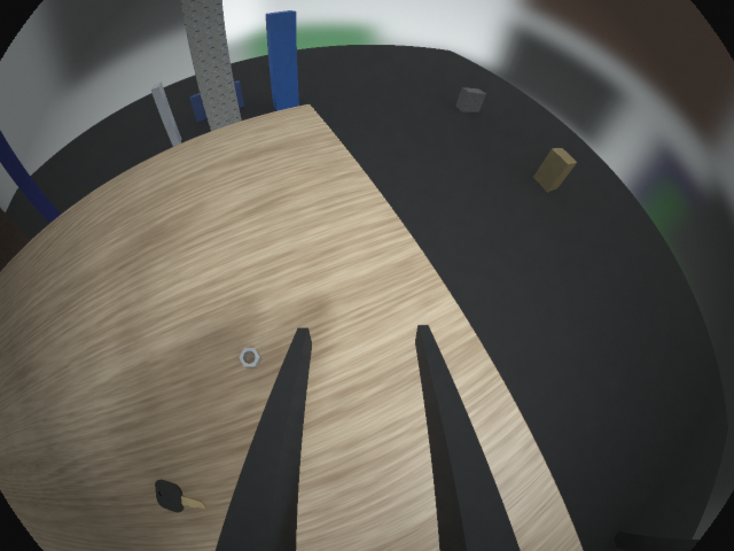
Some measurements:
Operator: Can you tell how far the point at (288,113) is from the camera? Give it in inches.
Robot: 12.1
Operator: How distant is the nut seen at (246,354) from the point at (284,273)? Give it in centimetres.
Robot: 6.7
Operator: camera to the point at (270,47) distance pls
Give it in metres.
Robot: 1.378
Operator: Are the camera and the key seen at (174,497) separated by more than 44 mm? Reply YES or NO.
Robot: YES.
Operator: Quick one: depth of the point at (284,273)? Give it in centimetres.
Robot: 19.4
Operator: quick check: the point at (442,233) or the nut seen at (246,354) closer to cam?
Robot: nut seen at (246,354)
